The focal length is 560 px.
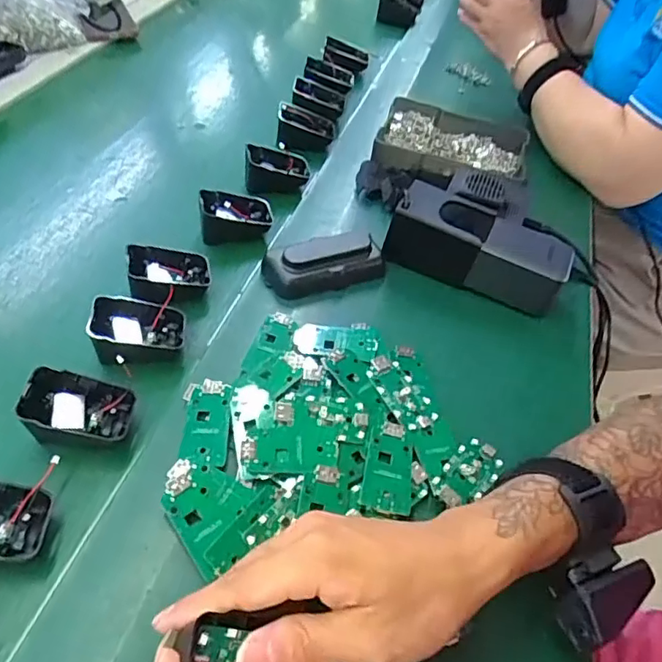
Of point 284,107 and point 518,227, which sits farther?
point 284,107

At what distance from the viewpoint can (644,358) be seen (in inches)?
32.96

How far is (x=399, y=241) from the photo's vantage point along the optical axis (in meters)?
0.509

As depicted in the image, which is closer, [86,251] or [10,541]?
[10,541]

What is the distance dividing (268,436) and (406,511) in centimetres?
10.0

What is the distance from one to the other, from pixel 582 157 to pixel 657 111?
3.18 inches

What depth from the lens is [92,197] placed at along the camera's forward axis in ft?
1.858

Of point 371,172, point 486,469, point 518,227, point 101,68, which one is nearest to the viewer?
point 486,469

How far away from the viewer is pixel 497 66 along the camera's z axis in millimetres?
776

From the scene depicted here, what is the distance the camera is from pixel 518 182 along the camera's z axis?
567 millimetres

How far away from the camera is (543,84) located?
650 millimetres

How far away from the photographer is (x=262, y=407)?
1.261 ft

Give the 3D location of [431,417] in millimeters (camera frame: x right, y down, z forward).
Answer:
(73, 62, 407)

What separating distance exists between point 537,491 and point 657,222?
0.523 metres

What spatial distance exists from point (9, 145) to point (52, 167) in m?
0.059

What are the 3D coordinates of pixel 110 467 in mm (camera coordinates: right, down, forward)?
(-147, 91, 367)

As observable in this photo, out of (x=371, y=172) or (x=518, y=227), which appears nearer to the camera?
(x=518, y=227)

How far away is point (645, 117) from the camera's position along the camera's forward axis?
1.980 ft

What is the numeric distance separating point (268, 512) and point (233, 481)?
30mm

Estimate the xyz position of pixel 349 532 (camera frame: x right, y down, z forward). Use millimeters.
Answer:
(9, 96, 268)

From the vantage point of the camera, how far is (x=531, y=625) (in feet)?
1.064

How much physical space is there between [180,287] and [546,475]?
1.015ft

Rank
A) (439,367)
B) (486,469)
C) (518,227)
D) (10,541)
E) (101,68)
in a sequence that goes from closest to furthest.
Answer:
(10,541), (486,469), (439,367), (518,227), (101,68)
